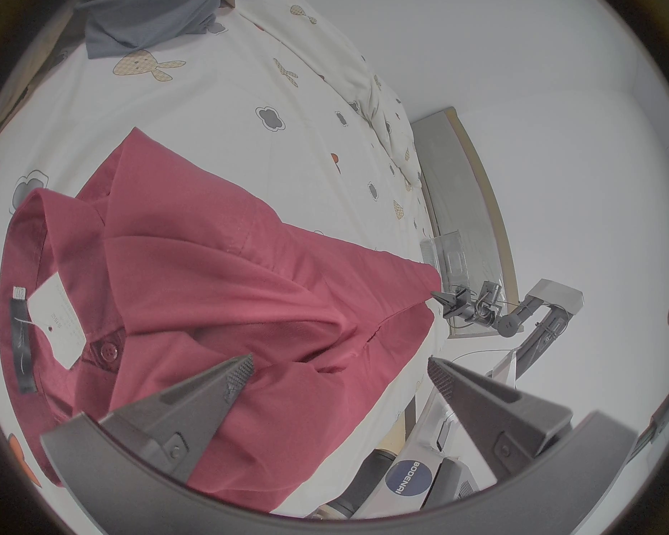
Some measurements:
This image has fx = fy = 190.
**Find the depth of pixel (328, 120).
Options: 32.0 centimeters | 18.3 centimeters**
32.0 centimeters

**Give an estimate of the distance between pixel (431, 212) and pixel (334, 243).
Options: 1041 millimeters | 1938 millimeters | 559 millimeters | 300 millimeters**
1041 millimeters

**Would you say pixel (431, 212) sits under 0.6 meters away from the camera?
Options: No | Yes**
No

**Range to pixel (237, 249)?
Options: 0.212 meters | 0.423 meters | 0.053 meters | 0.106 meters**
0.106 meters

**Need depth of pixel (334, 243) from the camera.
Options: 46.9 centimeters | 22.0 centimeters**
22.0 centimeters

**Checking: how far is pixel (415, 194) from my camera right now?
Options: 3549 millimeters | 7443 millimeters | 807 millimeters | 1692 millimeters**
807 millimeters

